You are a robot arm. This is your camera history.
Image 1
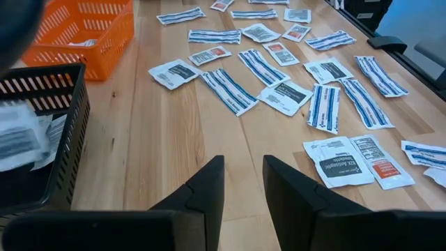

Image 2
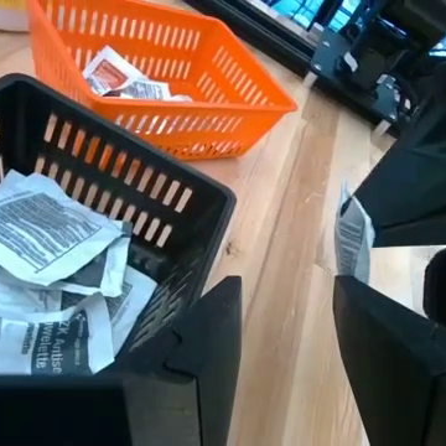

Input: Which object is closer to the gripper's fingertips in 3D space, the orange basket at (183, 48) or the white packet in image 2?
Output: the white packet
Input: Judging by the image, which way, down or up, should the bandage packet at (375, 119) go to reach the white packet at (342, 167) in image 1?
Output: down
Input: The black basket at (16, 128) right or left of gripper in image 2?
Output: left
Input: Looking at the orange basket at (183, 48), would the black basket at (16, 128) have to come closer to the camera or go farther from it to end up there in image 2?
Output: farther
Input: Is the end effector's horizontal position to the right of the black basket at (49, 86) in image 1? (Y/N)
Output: Y
